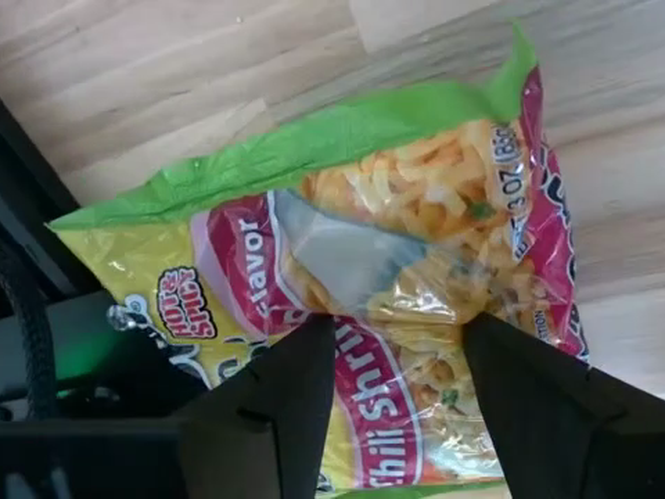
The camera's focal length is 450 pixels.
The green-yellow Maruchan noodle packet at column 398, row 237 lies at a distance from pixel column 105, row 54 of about 8.3 cm.
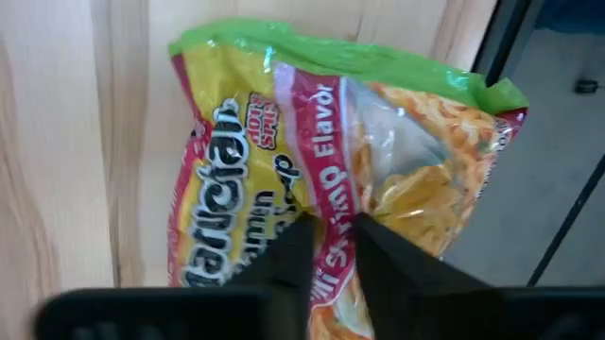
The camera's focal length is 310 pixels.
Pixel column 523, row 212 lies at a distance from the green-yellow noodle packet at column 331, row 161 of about 112.5 cm.
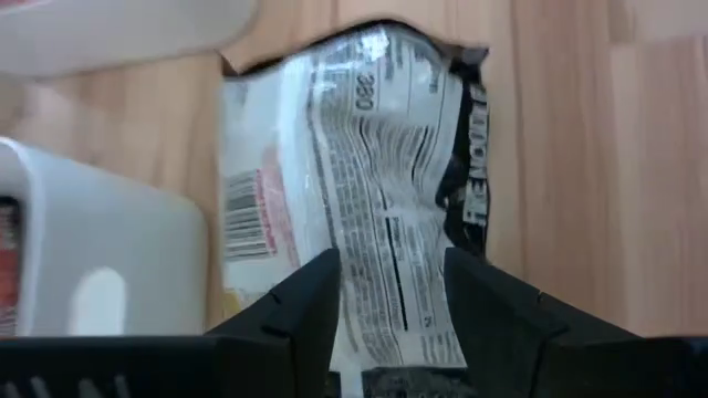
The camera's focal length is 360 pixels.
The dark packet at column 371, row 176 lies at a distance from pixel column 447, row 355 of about 6.5 cm.
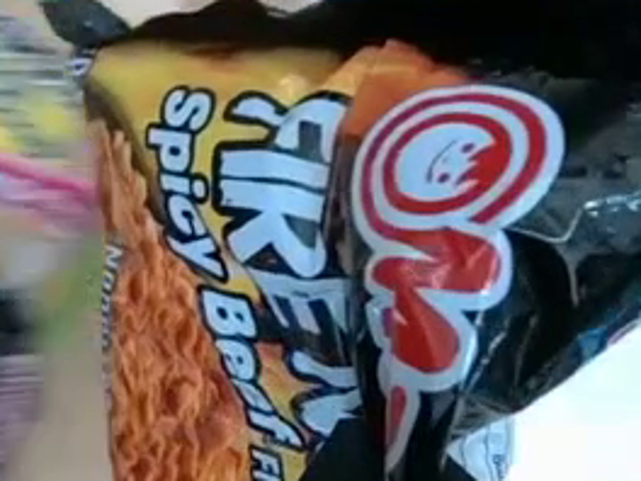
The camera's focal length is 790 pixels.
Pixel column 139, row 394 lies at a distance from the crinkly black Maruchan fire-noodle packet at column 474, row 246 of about 6.3 cm.
